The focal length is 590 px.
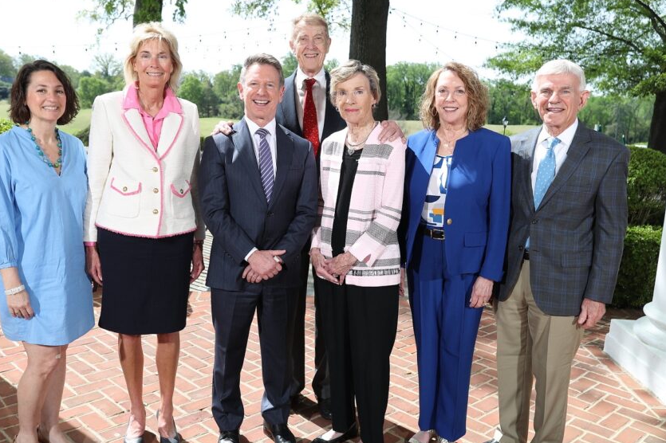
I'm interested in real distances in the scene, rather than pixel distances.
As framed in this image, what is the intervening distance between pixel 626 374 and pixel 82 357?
4466 millimetres

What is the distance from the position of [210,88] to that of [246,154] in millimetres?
18861

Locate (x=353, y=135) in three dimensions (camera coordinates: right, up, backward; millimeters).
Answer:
(112, 471, -3225)

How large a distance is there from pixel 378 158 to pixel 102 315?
172cm

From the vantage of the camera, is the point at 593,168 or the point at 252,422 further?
the point at 252,422

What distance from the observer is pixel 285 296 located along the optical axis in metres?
3.38

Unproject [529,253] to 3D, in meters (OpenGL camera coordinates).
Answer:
(1.05, -0.17, -3.22)

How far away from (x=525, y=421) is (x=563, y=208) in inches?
52.7

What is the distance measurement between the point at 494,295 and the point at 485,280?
303 mm

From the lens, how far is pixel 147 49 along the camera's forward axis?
307 cm

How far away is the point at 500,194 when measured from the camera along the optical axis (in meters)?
3.16

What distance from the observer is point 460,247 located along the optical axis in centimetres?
315

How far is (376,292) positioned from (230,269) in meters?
0.81

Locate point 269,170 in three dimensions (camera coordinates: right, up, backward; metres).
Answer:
(-0.35, 0.28, -3.26)

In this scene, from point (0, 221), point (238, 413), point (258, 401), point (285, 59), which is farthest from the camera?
point (285, 59)

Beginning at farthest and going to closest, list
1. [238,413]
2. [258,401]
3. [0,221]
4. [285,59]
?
[285,59]
[258,401]
[238,413]
[0,221]

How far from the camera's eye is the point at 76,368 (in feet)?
15.0

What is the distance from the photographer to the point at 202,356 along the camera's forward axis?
4915 millimetres

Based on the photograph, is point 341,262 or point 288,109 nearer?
point 341,262

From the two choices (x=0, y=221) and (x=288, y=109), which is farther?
(x=288, y=109)

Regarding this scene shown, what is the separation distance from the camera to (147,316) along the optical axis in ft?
10.6

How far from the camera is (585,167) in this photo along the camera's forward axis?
3.06 metres

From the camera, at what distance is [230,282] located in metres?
3.24
